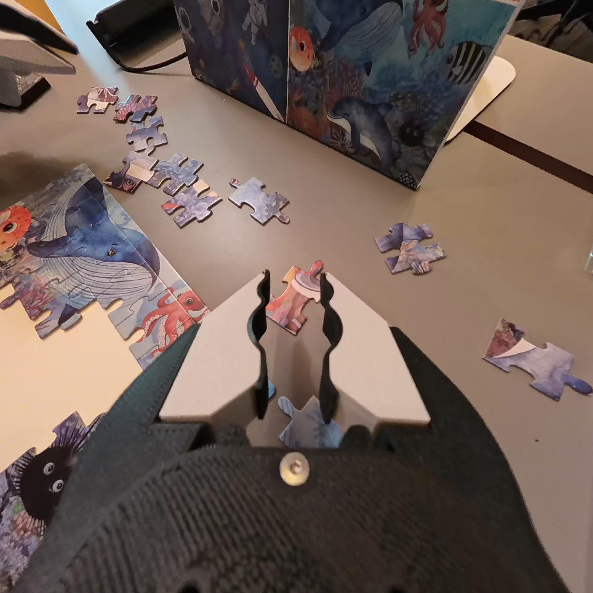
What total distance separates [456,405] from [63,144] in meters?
0.409

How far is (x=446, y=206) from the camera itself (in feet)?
0.708

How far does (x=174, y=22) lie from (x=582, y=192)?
0.535 meters

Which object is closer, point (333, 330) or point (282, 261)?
point (333, 330)

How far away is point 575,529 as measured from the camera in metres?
0.134

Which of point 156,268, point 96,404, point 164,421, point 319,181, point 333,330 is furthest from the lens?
point 319,181

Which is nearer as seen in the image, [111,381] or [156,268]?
[111,381]

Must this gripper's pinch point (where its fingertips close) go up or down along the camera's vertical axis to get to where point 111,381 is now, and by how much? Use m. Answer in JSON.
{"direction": "down", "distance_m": 0.074}

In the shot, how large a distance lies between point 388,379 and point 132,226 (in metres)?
0.249

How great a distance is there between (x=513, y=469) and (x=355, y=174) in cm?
24.4

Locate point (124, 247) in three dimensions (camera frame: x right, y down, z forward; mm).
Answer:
(-150, -43, 217)

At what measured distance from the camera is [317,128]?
0.243 metres

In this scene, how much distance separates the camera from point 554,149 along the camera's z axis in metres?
0.231

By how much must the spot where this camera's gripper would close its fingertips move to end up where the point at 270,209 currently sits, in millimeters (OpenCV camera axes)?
(-23, -63, 70)

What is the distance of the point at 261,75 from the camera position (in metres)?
0.243

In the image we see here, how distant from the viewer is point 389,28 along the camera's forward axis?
162 mm

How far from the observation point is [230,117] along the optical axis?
274mm

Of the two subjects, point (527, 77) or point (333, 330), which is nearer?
point (333, 330)

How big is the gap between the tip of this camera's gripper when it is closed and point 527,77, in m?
0.355

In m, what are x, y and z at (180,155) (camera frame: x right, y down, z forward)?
(-0.118, -0.144, 0.254)

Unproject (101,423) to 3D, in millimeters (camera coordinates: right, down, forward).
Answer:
(-48, 31, 61)

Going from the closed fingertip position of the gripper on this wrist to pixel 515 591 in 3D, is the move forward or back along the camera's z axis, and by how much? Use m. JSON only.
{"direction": "back", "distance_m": 0.116}

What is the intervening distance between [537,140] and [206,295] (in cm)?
33.8

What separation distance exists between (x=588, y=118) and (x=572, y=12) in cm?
188.7

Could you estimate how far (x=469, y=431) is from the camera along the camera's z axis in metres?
0.060

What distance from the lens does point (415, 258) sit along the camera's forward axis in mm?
197

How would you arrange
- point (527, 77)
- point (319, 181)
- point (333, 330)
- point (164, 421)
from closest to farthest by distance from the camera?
point (164, 421), point (333, 330), point (319, 181), point (527, 77)
